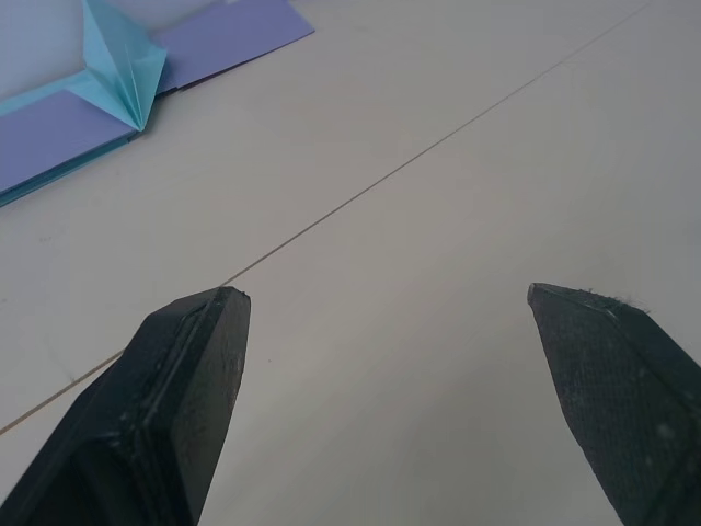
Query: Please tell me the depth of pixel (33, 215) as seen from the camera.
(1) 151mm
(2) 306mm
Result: (2)
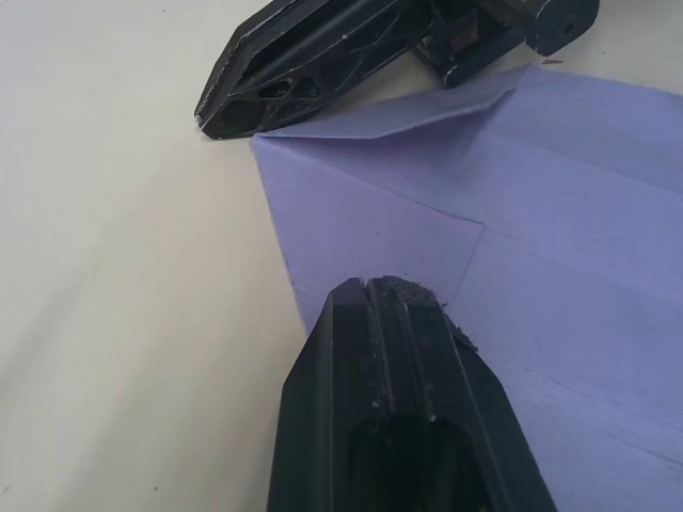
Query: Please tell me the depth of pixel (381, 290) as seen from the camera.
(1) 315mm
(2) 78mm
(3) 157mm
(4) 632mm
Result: (2)
